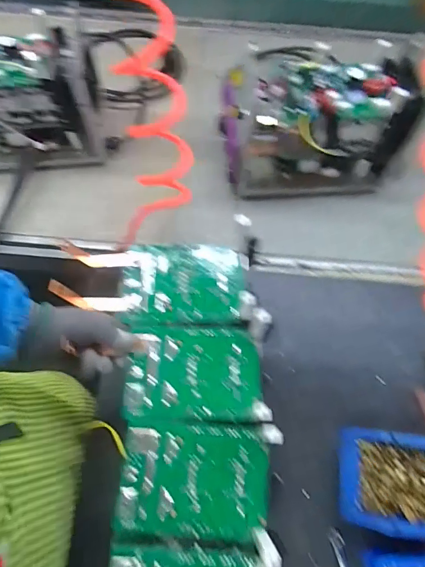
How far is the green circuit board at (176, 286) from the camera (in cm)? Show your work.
Edge pixels: (122, 285), (247, 285)
True size ≈ 17.1 cm
Size in the image = 247 - 122 = 125 px
Focal length ≈ 380 px
Distance from the camera = focal length * true size / size in the image = 380 * 17.1 / 125 = 52.0 cm
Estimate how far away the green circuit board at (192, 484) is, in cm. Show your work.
Edge pixels: (120, 483), (268, 483)
True size ≈ 16.8 cm
Size in the image = 268 - 120 = 148 px
Distance from the camera = focal length * true size / size in the image = 380 * 16.8 / 148 = 43.1 cm
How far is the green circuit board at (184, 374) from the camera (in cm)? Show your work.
Edge pixels: (126, 377), (261, 377)
True size ≈ 16.9 cm
Size in the image = 261 - 126 = 135 px
Distance from the camera = focal length * true size / size in the image = 380 * 16.9 / 135 = 47.6 cm
